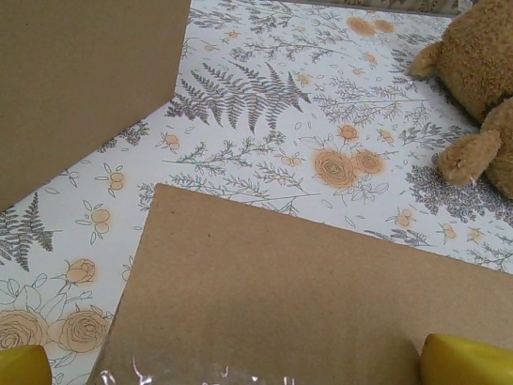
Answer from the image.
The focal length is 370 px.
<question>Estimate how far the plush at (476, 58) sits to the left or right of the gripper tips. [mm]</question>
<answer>Right: 266 mm.</answer>
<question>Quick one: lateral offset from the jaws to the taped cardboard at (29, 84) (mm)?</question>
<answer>Left: 108 mm.</answer>
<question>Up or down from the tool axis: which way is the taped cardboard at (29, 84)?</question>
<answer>Up.</answer>
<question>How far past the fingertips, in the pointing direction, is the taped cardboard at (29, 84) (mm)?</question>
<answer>141 mm.</answer>
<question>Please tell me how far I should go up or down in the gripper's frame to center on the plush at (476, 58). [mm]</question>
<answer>Up: 64 mm.</answer>
